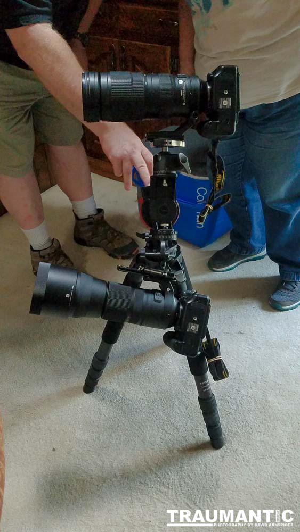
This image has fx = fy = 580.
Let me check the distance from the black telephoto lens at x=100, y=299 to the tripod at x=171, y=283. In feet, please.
about 0.5 feet
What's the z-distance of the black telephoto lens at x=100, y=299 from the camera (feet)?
about 4.0 feet
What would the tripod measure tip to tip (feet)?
about 2.3 feet
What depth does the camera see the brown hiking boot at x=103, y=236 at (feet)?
about 6.7 feet
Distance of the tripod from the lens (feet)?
about 4.2 feet
